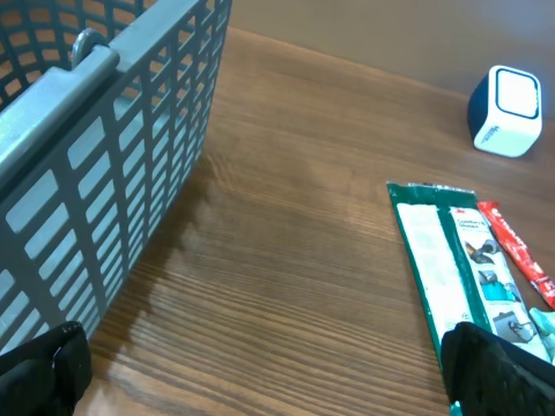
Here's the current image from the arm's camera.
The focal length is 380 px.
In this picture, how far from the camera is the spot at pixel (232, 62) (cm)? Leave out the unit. 62.6
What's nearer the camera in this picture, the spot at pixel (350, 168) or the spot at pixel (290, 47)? spot at pixel (350, 168)
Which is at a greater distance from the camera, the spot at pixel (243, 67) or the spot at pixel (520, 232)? spot at pixel (243, 67)
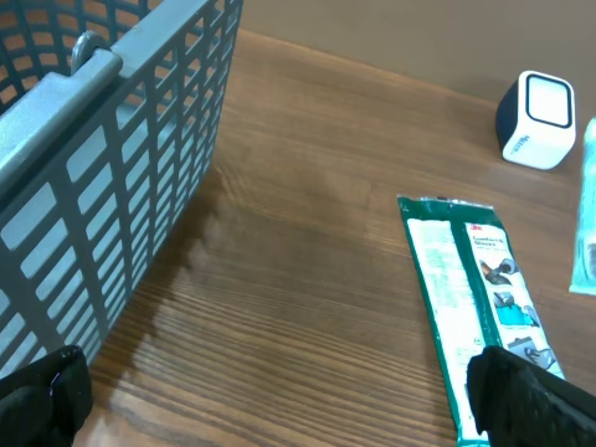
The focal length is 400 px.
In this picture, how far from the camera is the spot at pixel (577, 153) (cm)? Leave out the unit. 66.8
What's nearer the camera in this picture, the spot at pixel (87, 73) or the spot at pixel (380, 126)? spot at pixel (87, 73)
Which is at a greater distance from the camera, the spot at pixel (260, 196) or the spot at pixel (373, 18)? spot at pixel (373, 18)
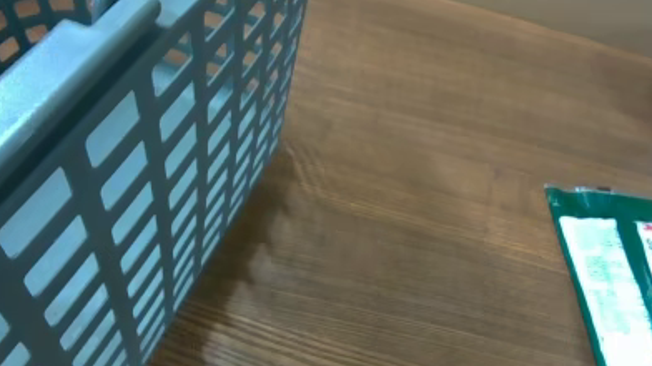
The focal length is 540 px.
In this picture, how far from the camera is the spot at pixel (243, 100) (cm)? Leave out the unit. 32.1
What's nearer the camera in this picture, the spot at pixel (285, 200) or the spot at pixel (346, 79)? spot at pixel (285, 200)
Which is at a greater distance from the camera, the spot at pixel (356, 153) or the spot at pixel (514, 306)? spot at pixel (356, 153)
